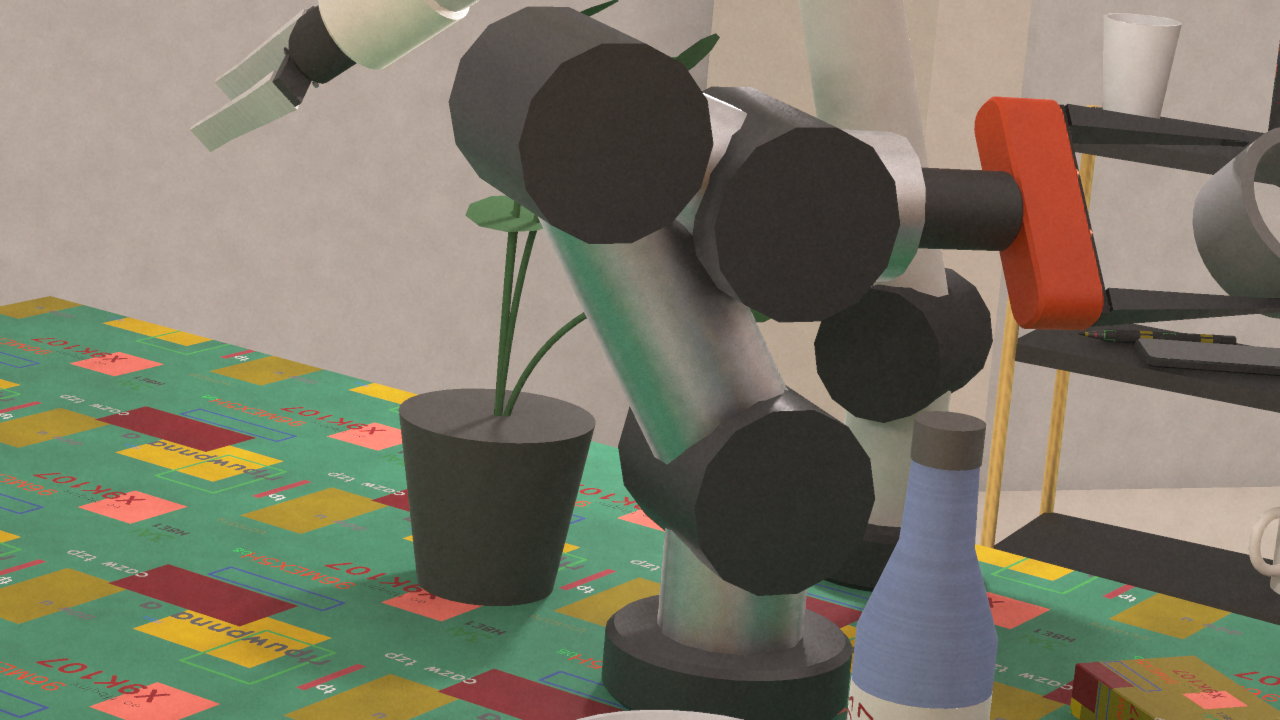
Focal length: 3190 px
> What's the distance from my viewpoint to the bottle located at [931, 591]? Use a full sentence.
The scene depth at the bottle located at [931, 591] is 4.3 feet.
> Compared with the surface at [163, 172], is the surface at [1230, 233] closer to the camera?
Yes.
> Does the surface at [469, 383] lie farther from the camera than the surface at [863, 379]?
Yes.
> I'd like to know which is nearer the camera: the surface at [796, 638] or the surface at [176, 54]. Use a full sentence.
In the depth comparison of the surface at [796, 638] and the surface at [176, 54], the closer one is the surface at [796, 638].
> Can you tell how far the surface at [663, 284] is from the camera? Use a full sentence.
Along the camera's viewing axis, the surface at [663, 284] is 5.1 feet out.
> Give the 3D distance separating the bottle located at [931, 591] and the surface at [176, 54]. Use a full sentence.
The distance separating the bottle located at [931, 591] and the surface at [176, 54] is roughly 10.7 feet.
